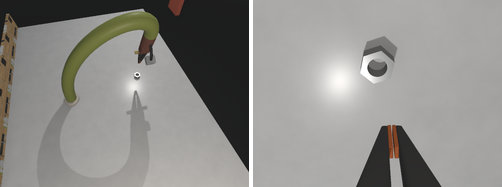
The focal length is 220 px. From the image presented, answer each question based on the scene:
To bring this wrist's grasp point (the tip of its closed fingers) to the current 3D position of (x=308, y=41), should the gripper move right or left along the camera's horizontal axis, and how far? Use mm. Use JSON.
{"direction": "left", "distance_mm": 95}

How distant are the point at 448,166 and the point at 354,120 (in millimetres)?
193

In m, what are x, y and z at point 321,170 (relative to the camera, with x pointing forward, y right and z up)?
(0.386, -0.099, -0.137)

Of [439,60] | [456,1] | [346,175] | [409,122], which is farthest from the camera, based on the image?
[346,175]

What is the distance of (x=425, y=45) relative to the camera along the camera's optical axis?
27.3cm

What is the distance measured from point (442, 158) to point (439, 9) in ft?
0.815

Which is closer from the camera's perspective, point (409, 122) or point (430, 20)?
point (430, 20)

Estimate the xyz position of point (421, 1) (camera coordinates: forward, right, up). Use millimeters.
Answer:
(247, 50, 104)

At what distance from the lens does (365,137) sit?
349mm

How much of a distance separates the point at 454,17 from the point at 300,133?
0.901 feet

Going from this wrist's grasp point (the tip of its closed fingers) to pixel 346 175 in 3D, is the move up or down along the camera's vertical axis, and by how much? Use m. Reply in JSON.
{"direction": "down", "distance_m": 0.125}

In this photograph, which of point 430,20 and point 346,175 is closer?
point 430,20

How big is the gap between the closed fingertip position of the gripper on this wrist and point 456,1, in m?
0.184

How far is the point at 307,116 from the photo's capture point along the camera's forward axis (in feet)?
1.066

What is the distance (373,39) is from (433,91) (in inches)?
4.45

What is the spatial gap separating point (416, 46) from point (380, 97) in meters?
0.086

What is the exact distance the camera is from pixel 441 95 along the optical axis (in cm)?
31.2

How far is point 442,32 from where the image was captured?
0.266m

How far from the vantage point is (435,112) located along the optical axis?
32.7 centimetres

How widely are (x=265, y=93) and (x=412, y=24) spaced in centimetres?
21.8

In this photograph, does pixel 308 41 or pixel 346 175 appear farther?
pixel 346 175

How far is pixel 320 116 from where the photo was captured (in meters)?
0.325

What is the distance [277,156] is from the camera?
365 mm

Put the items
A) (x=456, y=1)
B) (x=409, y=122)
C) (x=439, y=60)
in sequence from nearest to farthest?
(x=456, y=1) < (x=439, y=60) < (x=409, y=122)

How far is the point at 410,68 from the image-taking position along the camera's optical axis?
0.289 meters

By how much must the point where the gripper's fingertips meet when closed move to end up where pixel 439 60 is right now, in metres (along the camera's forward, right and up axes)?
(0.139, 0.072, 0.068)

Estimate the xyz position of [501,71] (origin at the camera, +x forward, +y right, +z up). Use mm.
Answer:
(295, 168, 30)
